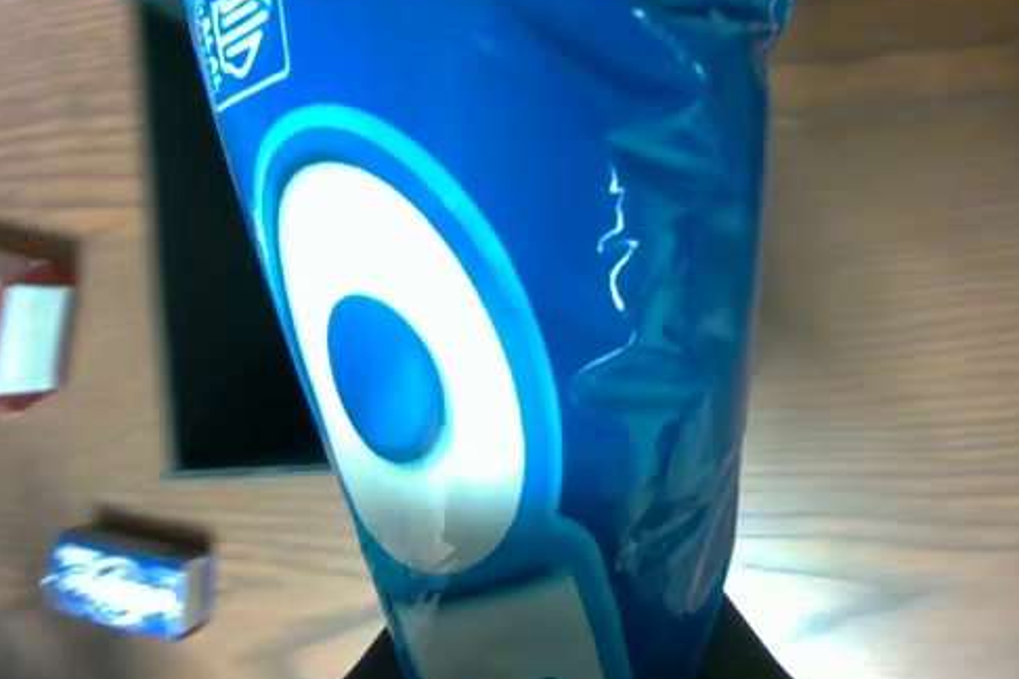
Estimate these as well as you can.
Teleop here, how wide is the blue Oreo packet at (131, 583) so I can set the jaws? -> 4.3 cm
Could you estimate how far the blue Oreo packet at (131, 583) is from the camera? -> 31.9 cm
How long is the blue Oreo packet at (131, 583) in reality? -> 8.1 cm
